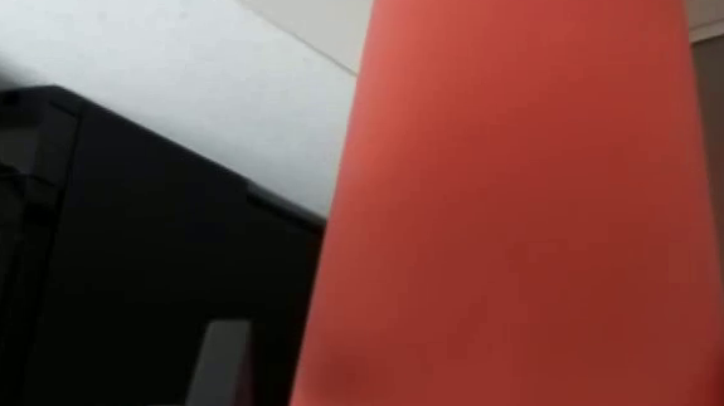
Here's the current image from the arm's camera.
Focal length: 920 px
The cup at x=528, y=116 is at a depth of 0.160m.
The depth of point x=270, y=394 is 0.422m.
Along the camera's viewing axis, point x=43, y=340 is 0.335m out.
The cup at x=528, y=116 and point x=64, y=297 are 0.240m apart.
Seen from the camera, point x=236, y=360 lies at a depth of 0.138m.
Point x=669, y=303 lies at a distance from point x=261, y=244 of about 0.305m.
